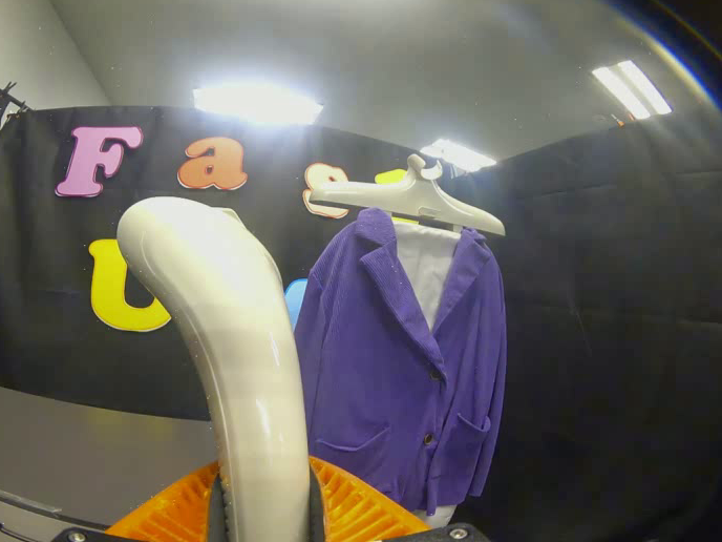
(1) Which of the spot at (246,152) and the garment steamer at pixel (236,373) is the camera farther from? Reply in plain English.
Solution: Between the garment steamer at pixel (236,373) and the spot at (246,152), the one that lies farther from the camera is the spot at (246,152).
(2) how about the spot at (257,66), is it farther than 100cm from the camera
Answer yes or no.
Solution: Yes.
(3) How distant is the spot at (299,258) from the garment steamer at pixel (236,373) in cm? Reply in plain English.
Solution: Going straight from the garment steamer at pixel (236,373) to the spot at (299,258) covers 99.9cm.
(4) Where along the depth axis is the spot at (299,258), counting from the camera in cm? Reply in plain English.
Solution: Along the camera's viewing axis, the spot at (299,258) is 108.5cm out.
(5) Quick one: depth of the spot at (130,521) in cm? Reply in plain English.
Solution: The photo places the spot at (130,521) at a depth of 5.6cm.
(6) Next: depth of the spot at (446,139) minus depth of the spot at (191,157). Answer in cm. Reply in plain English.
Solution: The depth of the spot at (446,139) exceeds that of the spot at (191,157) by 206.4cm.
